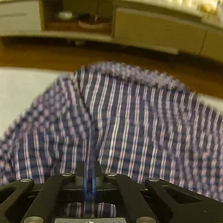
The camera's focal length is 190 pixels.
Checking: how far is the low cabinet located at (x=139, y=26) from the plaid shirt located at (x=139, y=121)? roughly 1.048 meters
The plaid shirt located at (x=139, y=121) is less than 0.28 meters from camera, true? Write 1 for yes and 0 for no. 1
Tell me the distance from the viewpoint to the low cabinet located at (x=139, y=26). Depth: 1.090 meters.
